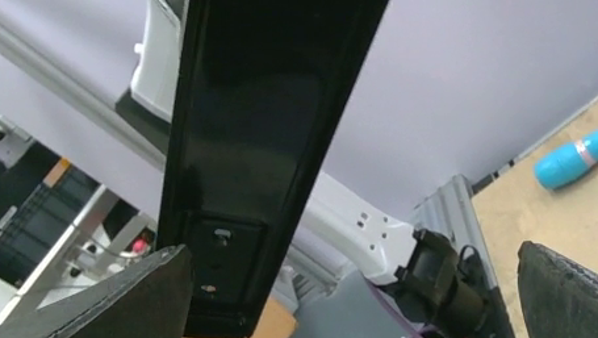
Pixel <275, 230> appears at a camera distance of 0.154 m.
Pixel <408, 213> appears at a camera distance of 0.955 m.
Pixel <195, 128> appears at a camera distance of 0.132 m.
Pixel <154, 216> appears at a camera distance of 1.197 m.
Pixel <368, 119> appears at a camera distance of 0.859 m.
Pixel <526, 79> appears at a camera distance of 0.797 m.
